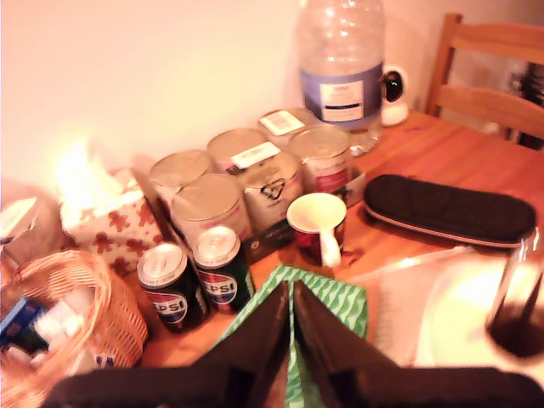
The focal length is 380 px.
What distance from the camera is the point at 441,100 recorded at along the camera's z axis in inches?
35.55

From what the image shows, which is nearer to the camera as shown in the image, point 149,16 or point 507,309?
point 507,309

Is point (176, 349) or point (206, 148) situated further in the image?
point (206, 148)

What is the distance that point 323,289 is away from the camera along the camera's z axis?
0.476 metres

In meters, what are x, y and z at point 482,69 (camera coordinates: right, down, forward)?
(0.569, -0.388, 1.075)

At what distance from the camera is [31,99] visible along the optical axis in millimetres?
506

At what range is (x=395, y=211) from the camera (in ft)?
1.885

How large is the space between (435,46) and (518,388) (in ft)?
3.263

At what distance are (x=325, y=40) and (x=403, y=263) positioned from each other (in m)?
0.369

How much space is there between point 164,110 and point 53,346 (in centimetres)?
36.7

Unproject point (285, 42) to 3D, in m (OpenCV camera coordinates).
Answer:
(0.013, -0.288, 0.670)

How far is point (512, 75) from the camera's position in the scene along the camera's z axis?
1.223m

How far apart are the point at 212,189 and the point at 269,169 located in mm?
87

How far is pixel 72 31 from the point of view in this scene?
49.4 centimetres

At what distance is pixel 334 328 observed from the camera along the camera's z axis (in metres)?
0.096

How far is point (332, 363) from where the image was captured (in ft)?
0.261

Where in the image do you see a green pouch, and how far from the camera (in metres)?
(347,305), 0.442 metres
